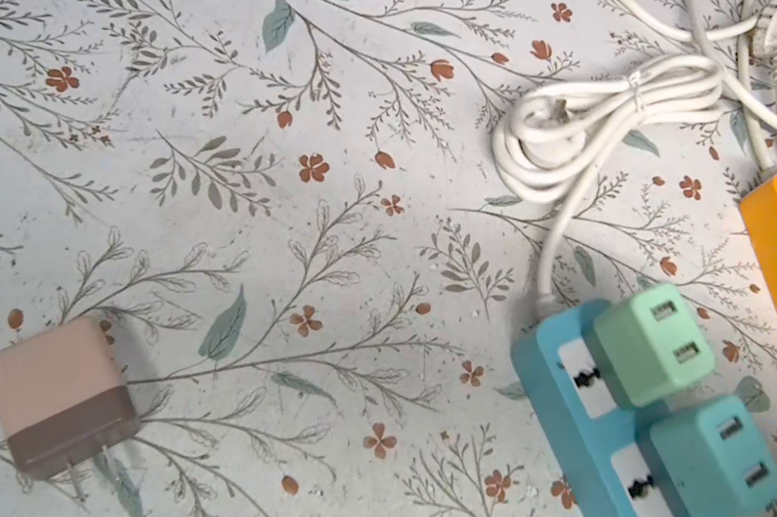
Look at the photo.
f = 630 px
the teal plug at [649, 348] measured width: 2 in
